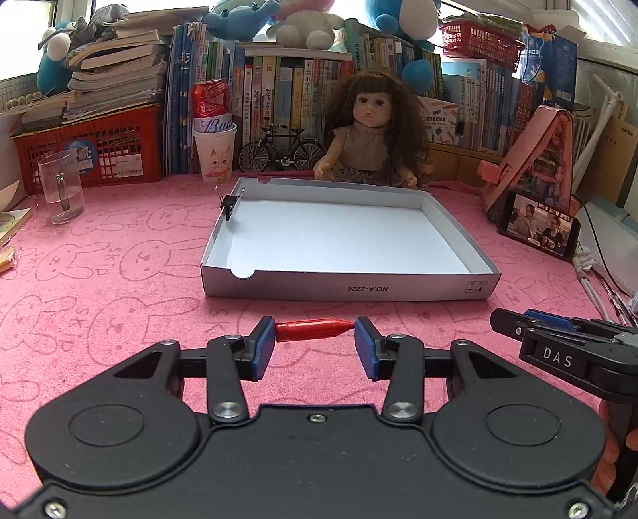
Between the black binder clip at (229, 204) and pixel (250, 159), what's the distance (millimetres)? 239 millimetres
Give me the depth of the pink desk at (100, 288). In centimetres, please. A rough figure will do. 25 centimetres
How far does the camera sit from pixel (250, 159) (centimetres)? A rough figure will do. 55 centimetres
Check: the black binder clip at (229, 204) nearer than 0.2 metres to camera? no
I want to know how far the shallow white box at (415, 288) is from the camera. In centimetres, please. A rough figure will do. 27 centimetres
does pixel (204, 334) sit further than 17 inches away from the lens no
